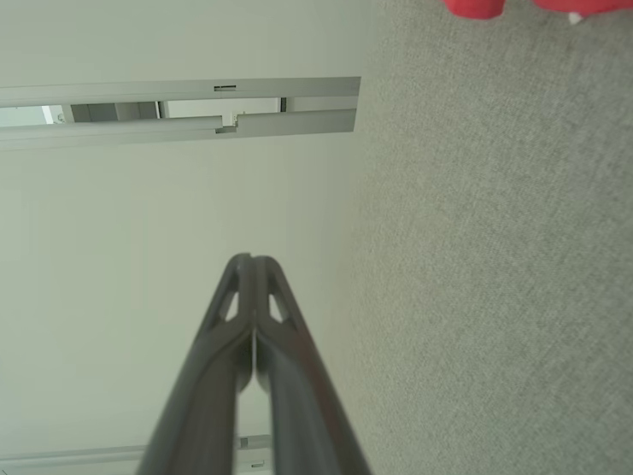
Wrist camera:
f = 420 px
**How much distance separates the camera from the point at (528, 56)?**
18.3 cm

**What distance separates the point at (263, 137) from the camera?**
73.2 cm

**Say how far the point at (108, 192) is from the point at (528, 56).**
71.9 cm

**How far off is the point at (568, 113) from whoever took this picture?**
16.7 cm

